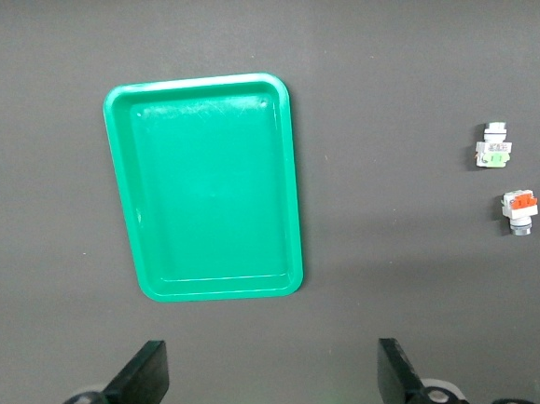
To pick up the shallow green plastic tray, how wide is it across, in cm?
About 26.8 centimeters.
